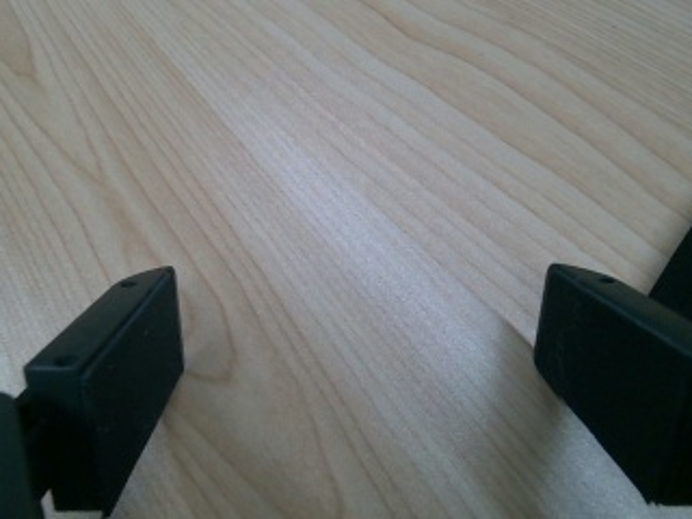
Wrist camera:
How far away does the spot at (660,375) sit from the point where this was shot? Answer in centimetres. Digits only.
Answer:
6.7
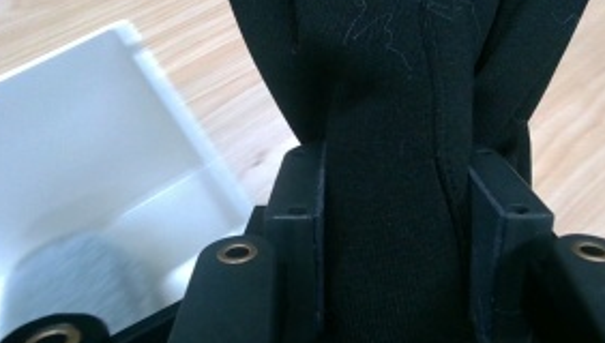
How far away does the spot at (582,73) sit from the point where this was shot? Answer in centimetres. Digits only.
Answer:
37.8
